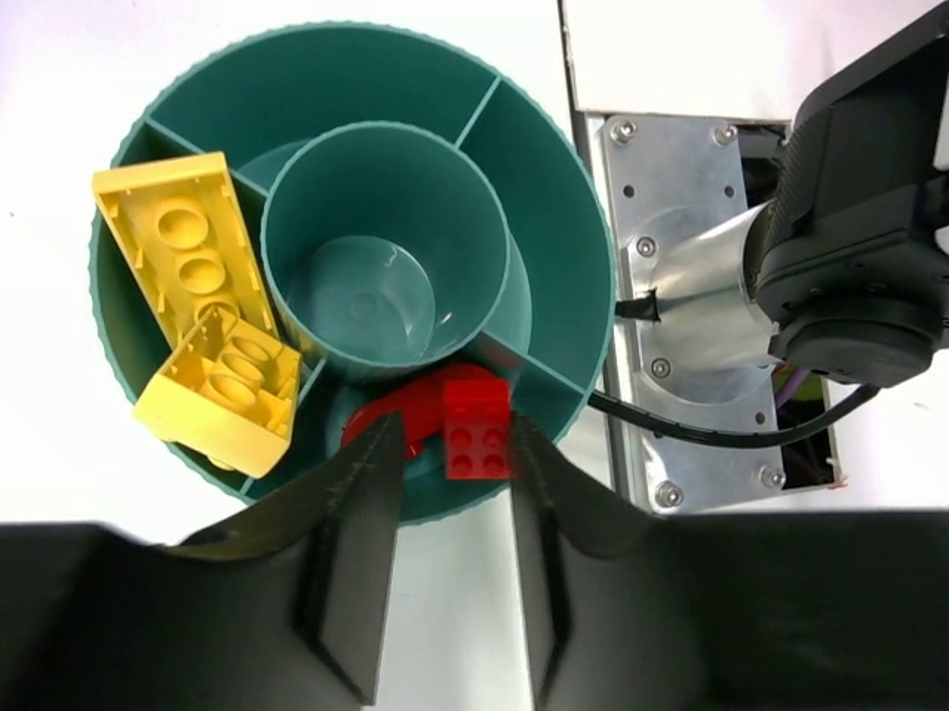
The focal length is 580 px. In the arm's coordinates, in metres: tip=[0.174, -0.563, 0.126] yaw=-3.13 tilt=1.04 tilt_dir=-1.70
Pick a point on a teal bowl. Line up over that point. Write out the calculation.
Teal bowl: pixel (282, 88)
Where the gripper would land: (453, 428)
Gap right in the picture: about -0.050 m
Gap up in the picture: about 0.108 m
Picture right, in the arm's axes = (cos(yaw), sin(yaw)) = (cos(-3.13), sin(-3.13)) = (-1.000, -0.012)
Picture up, in the arm's axes = (-sin(yaw), cos(yaw)) = (0.012, -1.000)
Move = gap right * picture right + gap up * picture up = -0.050 * (-1.000, -0.012) + 0.108 * (0.012, -1.000) = (0.051, -0.107) m
Target = tip + move = (0.174, -0.563) + (0.051, -0.107) = (0.225, -0.670) m
Distance to move = sqrt(0.051^2 + (-0.107)^2) = 0.119 m
Already lined up (within 0.02 m)? 0.119 >= 0.02, so no
